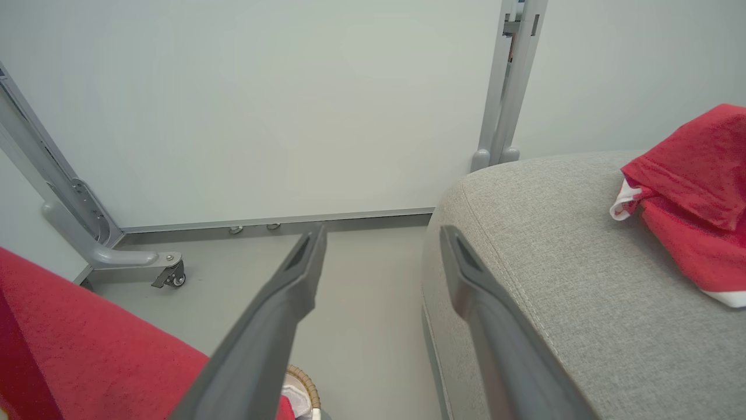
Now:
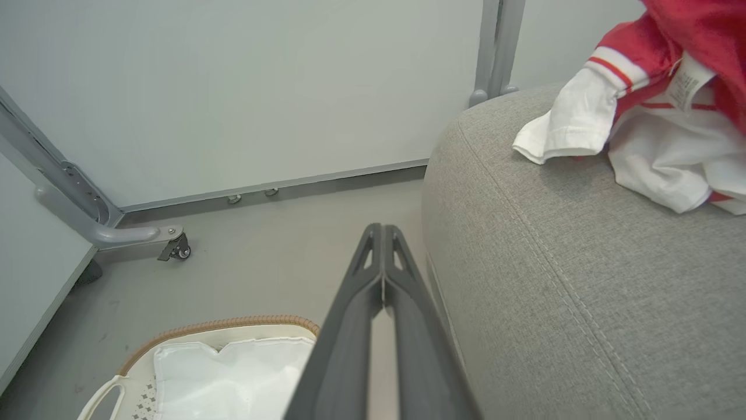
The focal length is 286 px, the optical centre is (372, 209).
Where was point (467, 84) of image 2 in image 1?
[471, 143]
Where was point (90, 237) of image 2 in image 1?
[88, 256]
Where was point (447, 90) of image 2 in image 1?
[453, 146]
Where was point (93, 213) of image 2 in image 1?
[94, 231]
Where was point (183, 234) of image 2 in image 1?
[180, 262]
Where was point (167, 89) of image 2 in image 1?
[188, 123]
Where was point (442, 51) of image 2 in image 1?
[449, 112]
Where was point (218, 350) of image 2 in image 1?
hidden
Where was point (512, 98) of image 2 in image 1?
[514, 168]
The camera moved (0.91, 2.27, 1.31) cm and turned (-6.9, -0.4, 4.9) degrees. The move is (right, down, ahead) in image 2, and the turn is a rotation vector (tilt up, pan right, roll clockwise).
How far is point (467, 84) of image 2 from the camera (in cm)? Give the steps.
In image 1: (471, 143)
Lens distortion: small
Without the rotation = (471, 143) rotated by (6.9, 0.4, -4.9) degrees = (469, 97)
Shift in y = 97 - 84 = 13 px
Pixels from centre = 97 - 209 = -112 px
Depth = (focal length * move down - pixels from centre * move ahead) / shift = (286 * 2.27 - (-112) * 1.31) / 13 = (649.22 - (-146.72)) / 13 = 795.94 / 13 = 61.2 cm
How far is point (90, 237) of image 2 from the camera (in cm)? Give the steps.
In image 1: (88, 256)
Lens distortion: too large to triangulate
Depth by eye ≈ 61.7 cm
